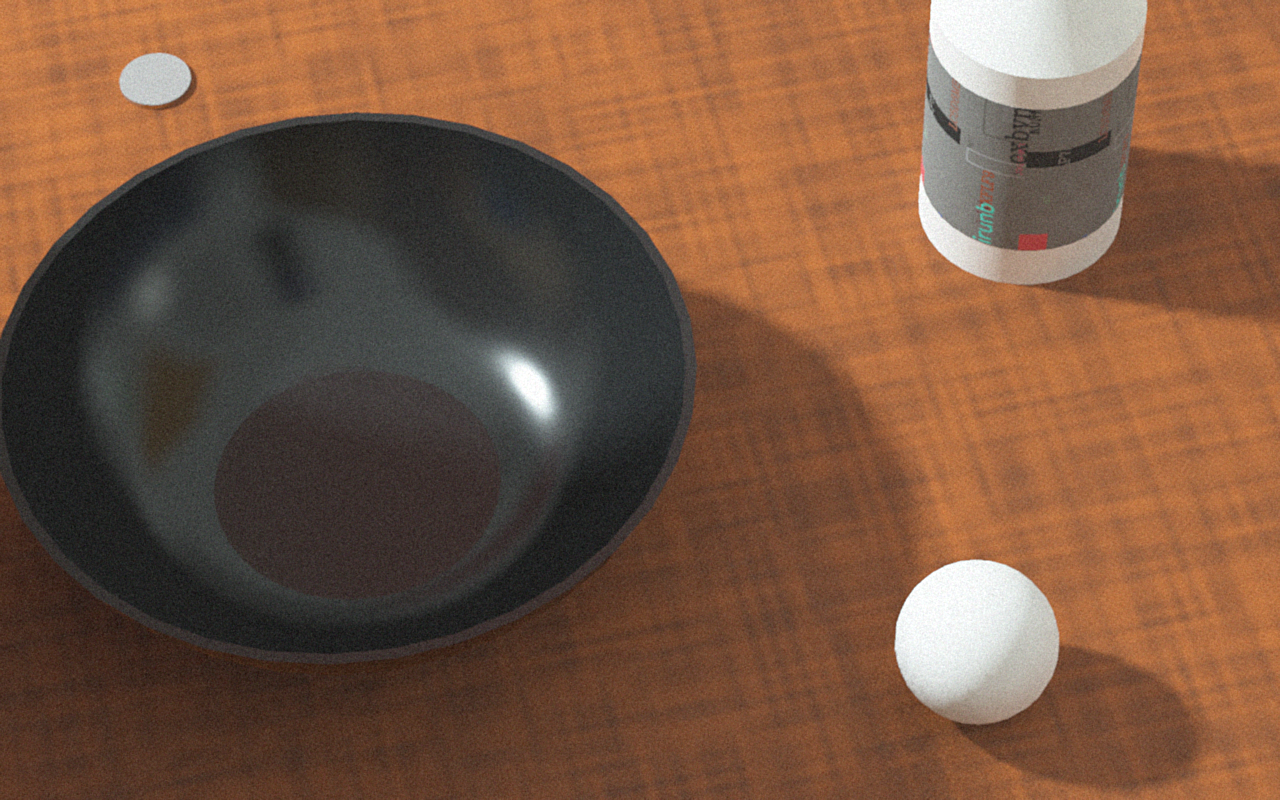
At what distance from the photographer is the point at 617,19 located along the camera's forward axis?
1162 millimetres

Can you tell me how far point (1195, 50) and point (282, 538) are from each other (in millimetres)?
325

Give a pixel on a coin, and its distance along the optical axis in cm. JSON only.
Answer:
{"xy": [155, 81], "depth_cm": 114.6}

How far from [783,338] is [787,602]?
0.093 meters

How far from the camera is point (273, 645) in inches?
39.29

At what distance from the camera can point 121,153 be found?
1.130 meters

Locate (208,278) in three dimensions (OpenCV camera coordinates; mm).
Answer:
(-122, -34, 1069)

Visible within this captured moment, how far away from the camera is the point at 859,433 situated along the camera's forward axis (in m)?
1.060

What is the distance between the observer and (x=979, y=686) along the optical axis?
0.970m

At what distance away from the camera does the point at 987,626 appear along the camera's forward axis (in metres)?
0.968

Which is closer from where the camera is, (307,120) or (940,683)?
(940,683)

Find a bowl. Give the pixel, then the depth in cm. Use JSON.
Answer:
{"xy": [344, 391], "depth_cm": 106.7}

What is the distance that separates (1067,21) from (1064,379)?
0.358ft

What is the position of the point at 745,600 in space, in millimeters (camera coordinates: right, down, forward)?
(29, 54, 1025)

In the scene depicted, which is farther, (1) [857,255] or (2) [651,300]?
(1) [857,255]

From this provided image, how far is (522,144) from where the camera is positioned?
105.8 cm

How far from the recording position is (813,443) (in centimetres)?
105.8

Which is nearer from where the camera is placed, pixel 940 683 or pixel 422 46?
pixel 940 683

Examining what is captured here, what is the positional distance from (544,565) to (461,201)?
0.388 ft
